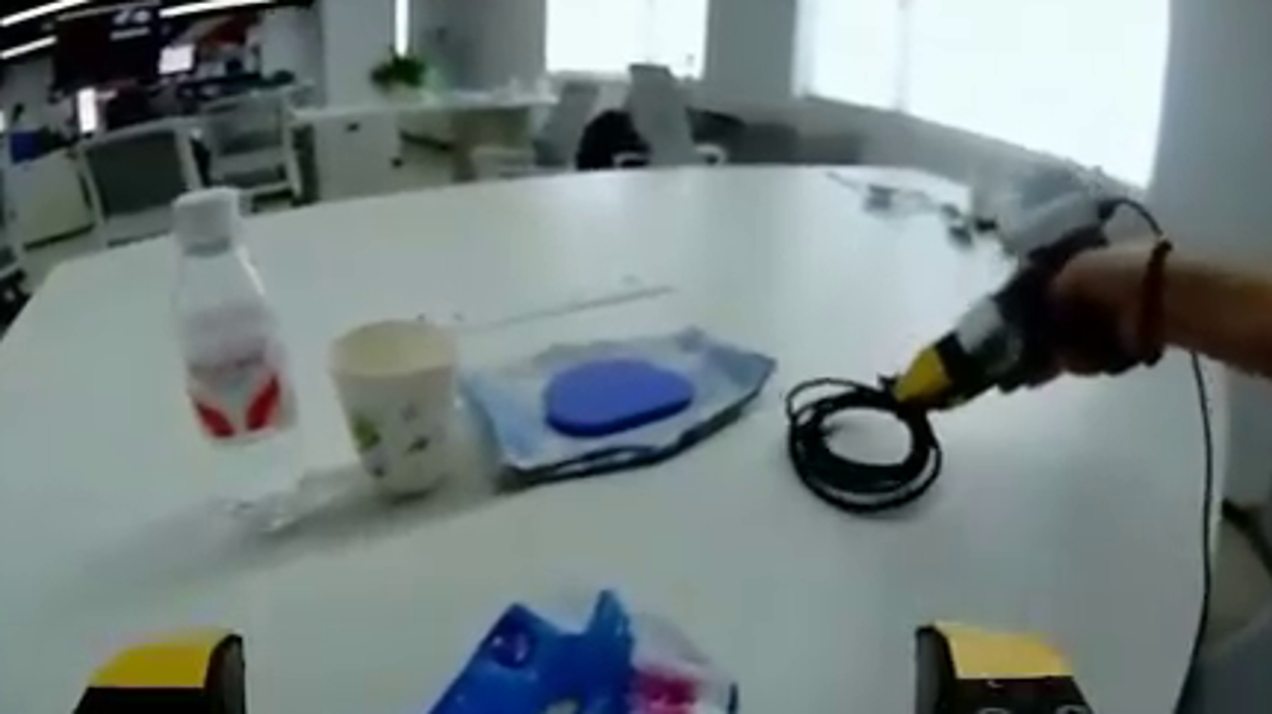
* **the paper cup physical width:** 6 cm.
* **the paper cup length estimate:** 10 cm.
* **sensor-to-bottle distance:** 26 cm.
* **nearer to lens (the paper cup / the blue disc):** The paper cup.
